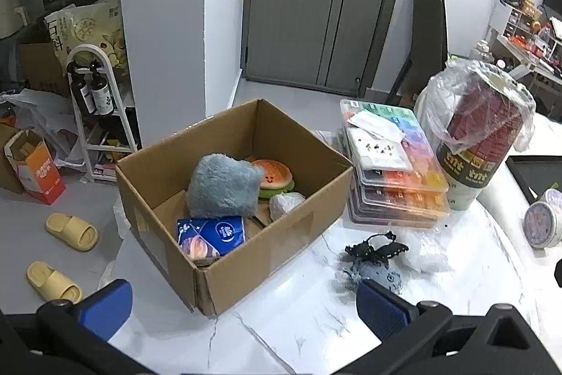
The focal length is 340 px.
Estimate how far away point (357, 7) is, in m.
1.522
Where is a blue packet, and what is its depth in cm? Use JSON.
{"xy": [204, 239], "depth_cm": 35.1}
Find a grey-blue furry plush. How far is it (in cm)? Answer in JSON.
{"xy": [225, 185], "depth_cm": 34.0}
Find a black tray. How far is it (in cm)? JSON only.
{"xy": [537, 172], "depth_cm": 89.2}
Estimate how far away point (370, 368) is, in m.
0.064
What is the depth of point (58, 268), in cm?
108.7
